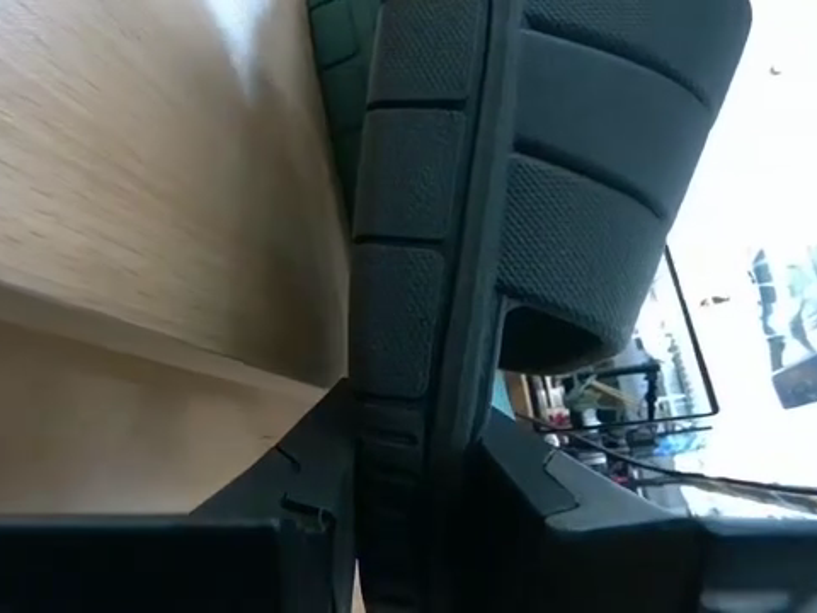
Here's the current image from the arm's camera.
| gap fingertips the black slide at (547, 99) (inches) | 2.4 |
